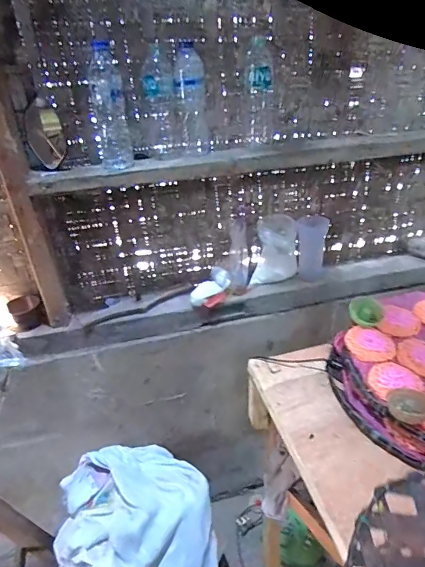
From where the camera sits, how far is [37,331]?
0.97m

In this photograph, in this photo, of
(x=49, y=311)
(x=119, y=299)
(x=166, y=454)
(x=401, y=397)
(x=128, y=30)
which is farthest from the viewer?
(x=166, y=454)

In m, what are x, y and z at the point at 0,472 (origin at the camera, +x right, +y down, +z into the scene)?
(-0.611, 0.543, 1.152)

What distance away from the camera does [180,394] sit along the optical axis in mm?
1165

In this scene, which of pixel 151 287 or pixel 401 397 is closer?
pixel 401 397

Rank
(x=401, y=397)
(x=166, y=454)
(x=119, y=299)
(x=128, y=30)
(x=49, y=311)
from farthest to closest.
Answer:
(x=166, y=454), (x=119, y=299), (x=49, y=311), (x=128, y=30), (x=401, y=397)

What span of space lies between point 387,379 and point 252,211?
0.59 meters

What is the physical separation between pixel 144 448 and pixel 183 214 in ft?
2.33

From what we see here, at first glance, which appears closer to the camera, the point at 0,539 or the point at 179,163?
the point at 179,163

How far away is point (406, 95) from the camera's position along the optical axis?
1.01 metres

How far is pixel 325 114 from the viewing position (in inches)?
38.92

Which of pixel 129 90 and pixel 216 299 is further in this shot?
pixel 216 299

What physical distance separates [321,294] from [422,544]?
74.1cm

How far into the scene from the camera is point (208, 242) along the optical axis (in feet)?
3.55

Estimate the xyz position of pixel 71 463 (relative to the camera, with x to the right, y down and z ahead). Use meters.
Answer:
(-0.408, 0.519, 1.156)

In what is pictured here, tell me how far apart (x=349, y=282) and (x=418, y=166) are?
38.1 cm

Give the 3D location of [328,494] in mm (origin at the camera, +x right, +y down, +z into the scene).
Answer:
(149, 271, 515)

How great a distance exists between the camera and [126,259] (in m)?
1.06

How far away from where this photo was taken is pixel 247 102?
3.001 feet

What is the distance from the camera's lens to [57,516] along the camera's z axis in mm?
1217

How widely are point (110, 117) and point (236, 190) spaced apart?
0.36 metres

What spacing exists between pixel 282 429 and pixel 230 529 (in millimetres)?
926

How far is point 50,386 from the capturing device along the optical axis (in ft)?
3.41
